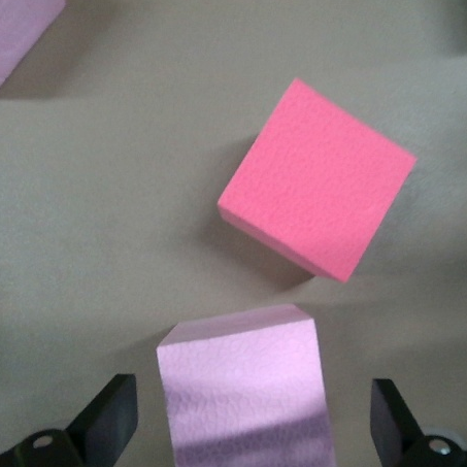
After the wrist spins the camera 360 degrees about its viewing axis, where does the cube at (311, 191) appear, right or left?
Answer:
Right.
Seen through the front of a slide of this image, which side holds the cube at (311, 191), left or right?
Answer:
Right.
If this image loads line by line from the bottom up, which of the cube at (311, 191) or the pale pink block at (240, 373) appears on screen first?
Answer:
The pale pink block.
